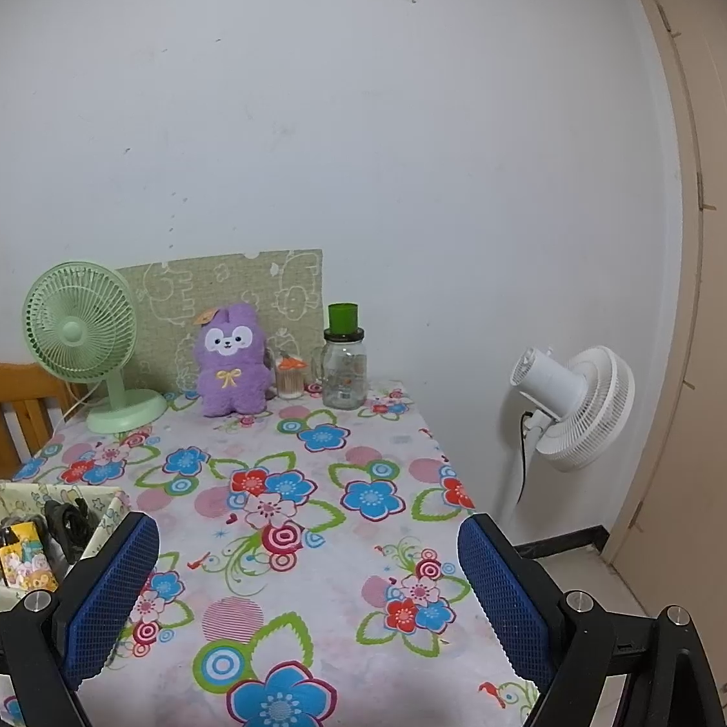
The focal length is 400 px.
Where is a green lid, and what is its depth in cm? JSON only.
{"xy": [340, 313], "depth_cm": 66.6}
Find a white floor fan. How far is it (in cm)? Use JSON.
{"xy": [584, 398], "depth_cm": 67.0}
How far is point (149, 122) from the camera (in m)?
0.606
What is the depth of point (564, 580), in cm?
107.7
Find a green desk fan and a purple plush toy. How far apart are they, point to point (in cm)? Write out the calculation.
Green desk fan: at (79, 310), depth ≈ 55.2 cm
Purple plush toy: at (229, 348), depth ≈ 71.7 cm
Difference in the image plane ≈ 23.0 cm
Depth difference = 71.7 - 55.2 = 16.5 cm
Distance = √(difference in the image plane² + depth difference²) = √(23.0² + 16.5²) = 28.3 cm
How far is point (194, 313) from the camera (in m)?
0.790
